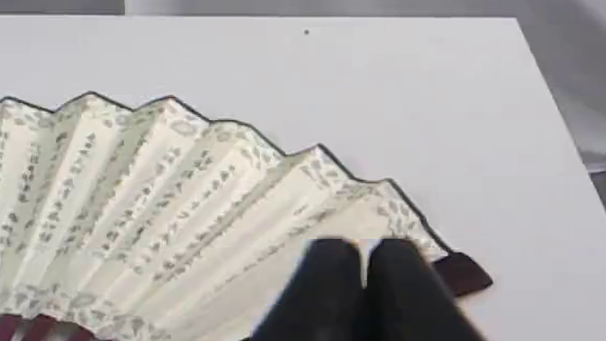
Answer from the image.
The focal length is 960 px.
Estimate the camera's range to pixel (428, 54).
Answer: 29.6in from the camera.
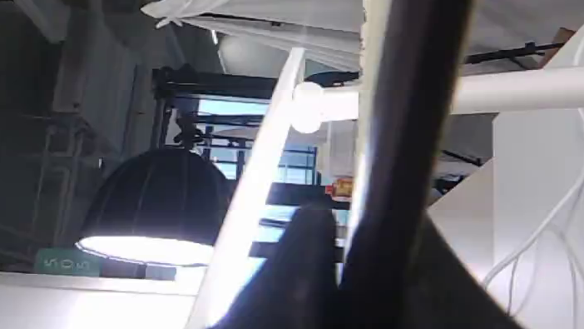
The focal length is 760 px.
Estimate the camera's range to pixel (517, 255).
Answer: 40.3in from the camera.
